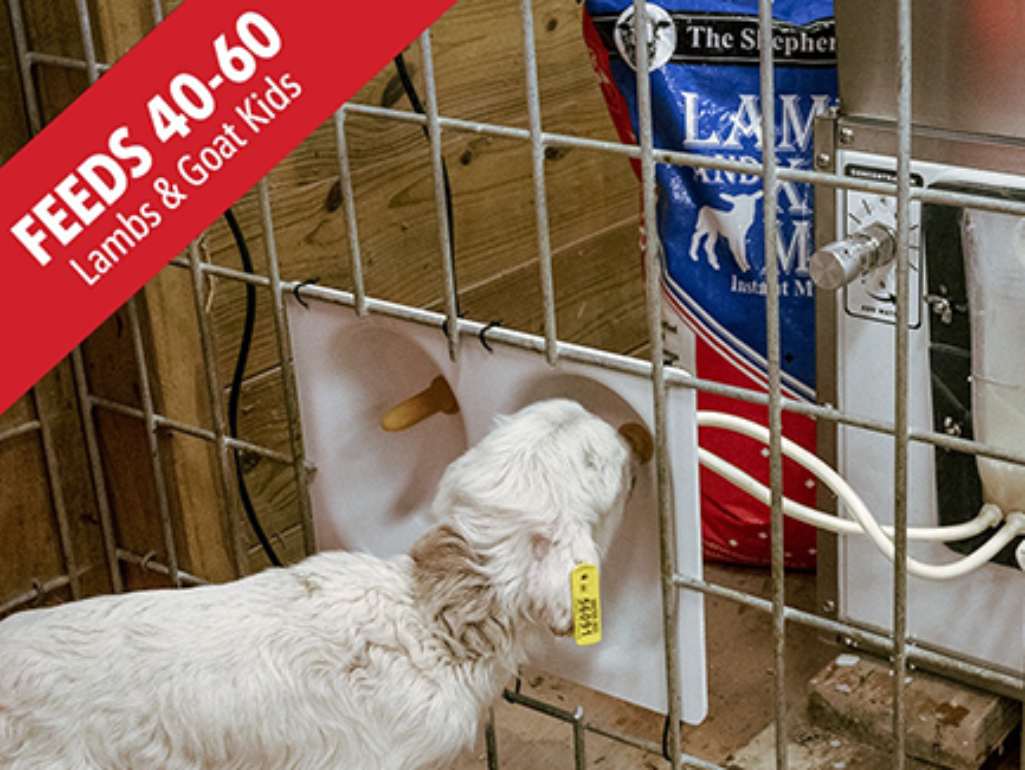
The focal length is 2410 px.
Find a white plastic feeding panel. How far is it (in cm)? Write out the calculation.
Location: (413, 467)
Edges: (289, 325), (701, 619)
Apparent span = sqrt((701 - 289)^2 + (619 - 325)^2) = 506 px
Real span: about 45.5 cm
Depth = focal length * real span / apparent span = 2410 * 45.5 / 506 = 216.7 cm
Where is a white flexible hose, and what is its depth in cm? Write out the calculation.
Location: (855, 501)
Edges: (697, 422), (988, 560)
Apparent span = sqrt((988 - 697)^2 + (560 - 422)^2) = 322 px
Real span: about 28.2 cm
Depth = focal length * real span / apparent span = 2410 * 28.2 / 322 = 211.1 cm
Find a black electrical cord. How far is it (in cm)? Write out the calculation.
Location: (252, 316)
Edges: (242, 510), (403, 55)
Apparent span = sqrt((403 - 242)^2 + (510 - 55)^2) = 483 px
Real span: about 46.5 cm
Depth = focal length * real span / apparent span = 2410 * 46.5 / 483 = 232.0 cm
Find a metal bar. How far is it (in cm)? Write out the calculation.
Location: (287, 363)
Edges: (263, 178), (311, 553)
Apparent span = sqrt((311 - 263)^2 + (553 - 178)^2) = 378 px
Real span: about 34.3 cm
Depth = focal length * real span / apparent span = 2410 * 34.3 / 378 = 218.7 cm
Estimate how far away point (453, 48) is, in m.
2.682
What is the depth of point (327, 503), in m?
2.219
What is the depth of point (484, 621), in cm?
198.6
